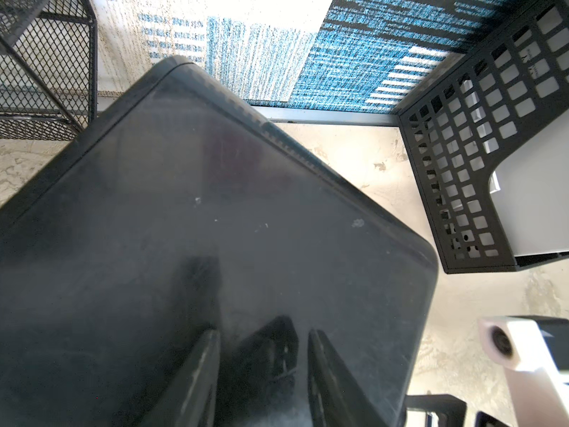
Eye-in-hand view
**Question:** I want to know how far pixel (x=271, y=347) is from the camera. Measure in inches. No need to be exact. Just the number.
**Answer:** 4

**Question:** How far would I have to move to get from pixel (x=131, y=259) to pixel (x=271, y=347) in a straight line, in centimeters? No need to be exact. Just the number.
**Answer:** 6

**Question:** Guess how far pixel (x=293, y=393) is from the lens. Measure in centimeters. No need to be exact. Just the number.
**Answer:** 9

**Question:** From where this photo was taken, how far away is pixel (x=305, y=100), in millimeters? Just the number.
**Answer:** 378

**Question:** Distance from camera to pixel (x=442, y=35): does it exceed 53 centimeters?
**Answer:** no

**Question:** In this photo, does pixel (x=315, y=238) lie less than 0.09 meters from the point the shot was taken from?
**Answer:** no

